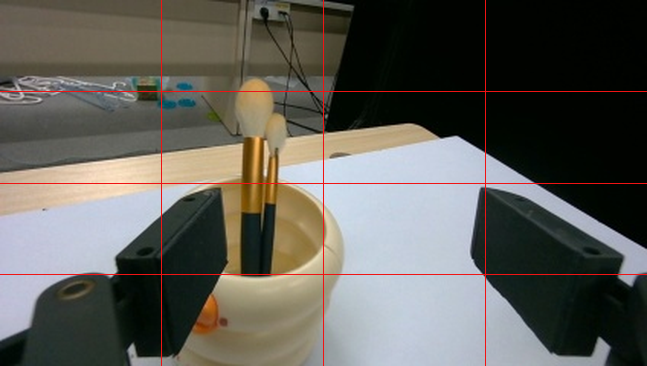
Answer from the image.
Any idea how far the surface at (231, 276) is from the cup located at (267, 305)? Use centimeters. Approximately 2.1 centimeters.
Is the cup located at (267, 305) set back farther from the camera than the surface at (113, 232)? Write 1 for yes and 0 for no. 0
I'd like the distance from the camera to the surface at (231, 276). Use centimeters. Approximately 14.9 centimeters.
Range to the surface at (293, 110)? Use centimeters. Approximately 214.1 centimeters.
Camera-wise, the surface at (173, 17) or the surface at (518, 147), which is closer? The surface at (518, 147).
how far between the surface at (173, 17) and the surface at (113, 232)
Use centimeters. Approximately 132.2 centimeters.
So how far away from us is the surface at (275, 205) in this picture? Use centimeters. Approximately 20.6 centimeters.
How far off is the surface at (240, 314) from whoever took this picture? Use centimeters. Approximately 14.7 centimeters.
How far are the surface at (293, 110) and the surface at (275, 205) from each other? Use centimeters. Approximately 200.2 centimeters.
